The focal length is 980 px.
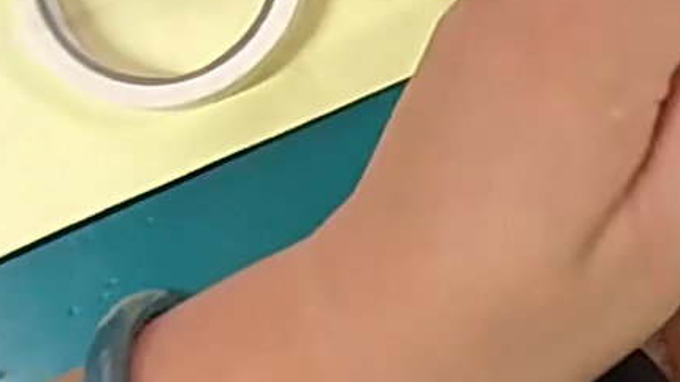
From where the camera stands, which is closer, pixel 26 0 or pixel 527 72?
pixel 527 72

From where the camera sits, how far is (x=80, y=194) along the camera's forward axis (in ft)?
0.994

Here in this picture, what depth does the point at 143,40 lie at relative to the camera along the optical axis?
0.312m

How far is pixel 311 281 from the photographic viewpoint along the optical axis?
0.661ft

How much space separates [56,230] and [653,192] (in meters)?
0.194

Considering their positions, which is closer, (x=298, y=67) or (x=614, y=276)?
(x=614, y=276)

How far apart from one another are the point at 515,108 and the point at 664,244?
3.5 cm

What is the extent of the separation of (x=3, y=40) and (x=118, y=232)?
7.1 centimetres

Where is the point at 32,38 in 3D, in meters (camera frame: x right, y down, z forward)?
(-0.095, -0.047, 0.302)

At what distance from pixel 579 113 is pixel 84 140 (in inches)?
7.05

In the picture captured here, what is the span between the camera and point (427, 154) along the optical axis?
7.58 inches

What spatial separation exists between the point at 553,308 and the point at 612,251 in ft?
0.049

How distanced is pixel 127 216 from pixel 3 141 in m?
0.046

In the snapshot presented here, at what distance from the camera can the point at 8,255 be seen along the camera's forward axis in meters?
0.307

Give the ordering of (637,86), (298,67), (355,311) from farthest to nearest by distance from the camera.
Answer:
1. (298,67)
2. (355,311)
3. (637,86)

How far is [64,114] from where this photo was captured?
0.304m

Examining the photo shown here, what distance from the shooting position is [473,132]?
18.3 cm

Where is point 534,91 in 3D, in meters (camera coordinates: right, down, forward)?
(0.035, -0.018, 0.173)

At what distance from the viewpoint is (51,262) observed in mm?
309

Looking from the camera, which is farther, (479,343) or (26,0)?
(26,0)

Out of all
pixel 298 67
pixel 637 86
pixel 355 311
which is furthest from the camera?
pixel 298 67

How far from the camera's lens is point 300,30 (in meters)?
0.299

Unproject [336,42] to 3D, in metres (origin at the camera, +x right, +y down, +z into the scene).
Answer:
(-0.001, -0.046, 0.301)
